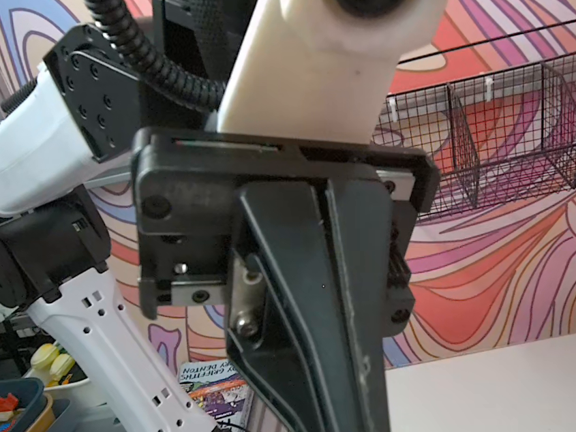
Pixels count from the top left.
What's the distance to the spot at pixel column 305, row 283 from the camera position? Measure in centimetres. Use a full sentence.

The depth of the spot at pixel column 305, row 283 is 12.6 centimetres.

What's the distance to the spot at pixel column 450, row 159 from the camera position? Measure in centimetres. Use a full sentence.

The depth of the spot at pixel column 450, row 159 is 62.5 centimetres.

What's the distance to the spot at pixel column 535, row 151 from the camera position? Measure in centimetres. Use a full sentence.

The depth of the spot at pixel column 535, row 151 is 59.2 centimetres.

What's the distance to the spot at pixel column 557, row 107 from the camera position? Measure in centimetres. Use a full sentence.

The depth of the spot at pixel column 557, row 107 is 58.5 centimetres.

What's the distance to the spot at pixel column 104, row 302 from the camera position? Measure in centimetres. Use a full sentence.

The depth of the spot at pixel column 104, row 302 is 45.3 centimetres.

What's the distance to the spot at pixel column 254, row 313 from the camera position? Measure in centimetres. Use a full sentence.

The depth of the spot at pixel column 254, row 313 is 16.2 centimetres.

